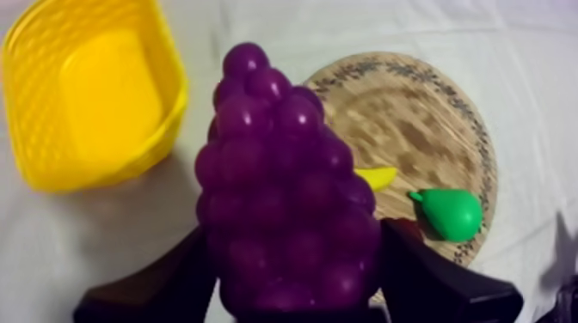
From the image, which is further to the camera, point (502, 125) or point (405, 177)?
point (502, 125)

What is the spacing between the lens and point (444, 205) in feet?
1.204

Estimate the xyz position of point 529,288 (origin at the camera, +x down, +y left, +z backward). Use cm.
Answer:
(20.9, -40.4, -42.0)

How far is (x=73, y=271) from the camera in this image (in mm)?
330

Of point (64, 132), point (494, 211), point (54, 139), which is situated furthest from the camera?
point (494, 211)

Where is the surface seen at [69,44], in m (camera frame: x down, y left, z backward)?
(-0.158, 0.290, -0.348)

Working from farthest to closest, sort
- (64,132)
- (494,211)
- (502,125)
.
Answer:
(502,125)
(494,211)
(64,132)

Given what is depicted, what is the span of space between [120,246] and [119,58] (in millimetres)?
236

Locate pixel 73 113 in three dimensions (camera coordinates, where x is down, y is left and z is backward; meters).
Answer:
(-0.064, 0.274, -0.356)

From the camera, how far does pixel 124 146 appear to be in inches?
14.27

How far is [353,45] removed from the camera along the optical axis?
43.1 centimetres

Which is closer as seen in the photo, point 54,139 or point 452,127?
point 54,139

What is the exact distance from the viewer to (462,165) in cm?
42.2

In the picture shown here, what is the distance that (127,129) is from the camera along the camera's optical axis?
0.366m

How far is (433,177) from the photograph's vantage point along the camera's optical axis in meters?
0.416

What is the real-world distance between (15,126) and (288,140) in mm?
307

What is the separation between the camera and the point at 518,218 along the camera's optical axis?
432 millimetres

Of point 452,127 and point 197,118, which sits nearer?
point 197,118

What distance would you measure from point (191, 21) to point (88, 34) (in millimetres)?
144

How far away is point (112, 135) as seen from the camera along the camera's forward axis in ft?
1.187

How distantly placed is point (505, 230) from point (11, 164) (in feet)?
2.364

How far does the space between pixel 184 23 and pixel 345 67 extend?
0.220m

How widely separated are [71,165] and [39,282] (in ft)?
0.544
